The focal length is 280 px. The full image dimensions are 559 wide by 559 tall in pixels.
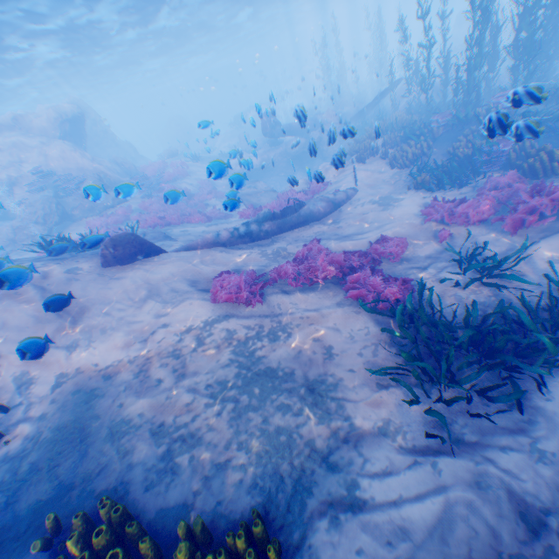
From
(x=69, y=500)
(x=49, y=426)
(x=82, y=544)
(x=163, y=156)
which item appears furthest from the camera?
(x=163, y=156)

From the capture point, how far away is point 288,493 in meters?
4.00

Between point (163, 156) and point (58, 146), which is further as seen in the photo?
point (163, 156)

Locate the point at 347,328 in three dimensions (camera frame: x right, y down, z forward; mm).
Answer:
(1540, 1123, 6359)

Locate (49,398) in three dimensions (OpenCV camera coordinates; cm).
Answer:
(-482, 249, 585)

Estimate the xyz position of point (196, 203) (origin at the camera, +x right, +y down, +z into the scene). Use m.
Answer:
(-5.69, -5.16, 19.08)

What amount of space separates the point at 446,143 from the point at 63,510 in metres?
16.8

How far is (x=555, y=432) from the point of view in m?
3.97

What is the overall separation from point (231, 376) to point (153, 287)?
12.6 ft

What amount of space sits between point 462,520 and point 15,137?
29071mm

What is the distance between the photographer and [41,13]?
17266mm

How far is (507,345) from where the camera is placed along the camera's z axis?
515cm

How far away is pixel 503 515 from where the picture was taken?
335 cm

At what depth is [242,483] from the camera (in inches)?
164

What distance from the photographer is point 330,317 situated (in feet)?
22.1

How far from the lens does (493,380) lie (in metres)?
4.73

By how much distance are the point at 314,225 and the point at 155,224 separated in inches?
299

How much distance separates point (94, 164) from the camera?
63.4 ft

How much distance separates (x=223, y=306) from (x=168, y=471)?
12.0 feet

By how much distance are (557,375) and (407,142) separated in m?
11.8

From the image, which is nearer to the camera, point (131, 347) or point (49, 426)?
point (49, 426)

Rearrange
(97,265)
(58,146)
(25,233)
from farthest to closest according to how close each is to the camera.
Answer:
(58,146) > (25,233) > (97,265)

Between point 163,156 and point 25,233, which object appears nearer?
point 25,233
